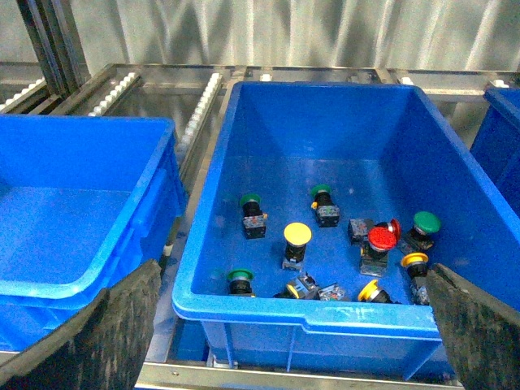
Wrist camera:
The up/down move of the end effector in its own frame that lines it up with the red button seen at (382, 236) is 20.8 cm down.
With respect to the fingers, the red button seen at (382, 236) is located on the right.
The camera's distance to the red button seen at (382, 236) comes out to 46.1 cm.
